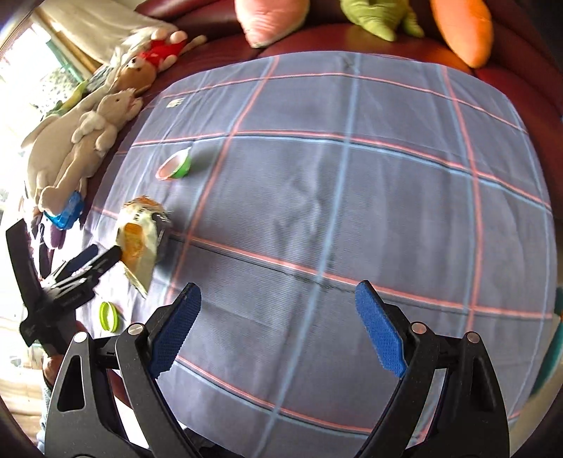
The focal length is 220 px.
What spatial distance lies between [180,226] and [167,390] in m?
0.226

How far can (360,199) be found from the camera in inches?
8.31

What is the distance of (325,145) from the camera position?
0.797ft

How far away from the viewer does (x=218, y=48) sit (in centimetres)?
59.8

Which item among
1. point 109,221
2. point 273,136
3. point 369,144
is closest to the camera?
point 369,144

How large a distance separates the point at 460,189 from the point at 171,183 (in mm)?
394

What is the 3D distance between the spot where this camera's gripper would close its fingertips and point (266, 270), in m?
0.088

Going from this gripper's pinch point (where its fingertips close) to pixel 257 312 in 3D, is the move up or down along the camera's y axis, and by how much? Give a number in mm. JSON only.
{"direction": "down", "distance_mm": 48}

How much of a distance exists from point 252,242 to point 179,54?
2.946 ft

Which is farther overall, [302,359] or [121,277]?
[121,277]

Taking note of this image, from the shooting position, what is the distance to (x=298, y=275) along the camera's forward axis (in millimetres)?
205

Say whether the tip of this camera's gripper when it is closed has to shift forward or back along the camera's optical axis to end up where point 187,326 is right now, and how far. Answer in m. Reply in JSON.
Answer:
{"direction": "back", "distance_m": 0.040}

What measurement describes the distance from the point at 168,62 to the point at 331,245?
88.3cm

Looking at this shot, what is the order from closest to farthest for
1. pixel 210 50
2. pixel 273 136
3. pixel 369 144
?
pixel 369 144
pixel 273 136
pixel 210 50

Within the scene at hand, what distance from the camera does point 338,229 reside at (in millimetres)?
208

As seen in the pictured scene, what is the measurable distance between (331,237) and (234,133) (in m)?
0.206

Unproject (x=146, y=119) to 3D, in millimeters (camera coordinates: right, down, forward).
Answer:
(-339, -276, 433)

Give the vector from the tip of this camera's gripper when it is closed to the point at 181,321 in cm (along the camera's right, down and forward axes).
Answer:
(-4.5, 0.6, -4.4)

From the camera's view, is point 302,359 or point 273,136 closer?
point 302,359

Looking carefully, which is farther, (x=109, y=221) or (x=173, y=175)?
(x=109, y=221)

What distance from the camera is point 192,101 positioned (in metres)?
0.372

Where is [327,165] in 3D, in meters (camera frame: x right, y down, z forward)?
(0.056, -0.070, 0.233)

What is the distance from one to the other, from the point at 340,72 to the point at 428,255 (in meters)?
0.309

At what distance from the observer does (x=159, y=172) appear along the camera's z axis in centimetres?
29.9

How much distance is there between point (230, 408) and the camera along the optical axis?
6.78 inches

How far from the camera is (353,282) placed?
18.9cm

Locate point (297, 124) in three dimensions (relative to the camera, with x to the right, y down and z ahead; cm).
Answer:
(2.6, -13.8, 26.7)
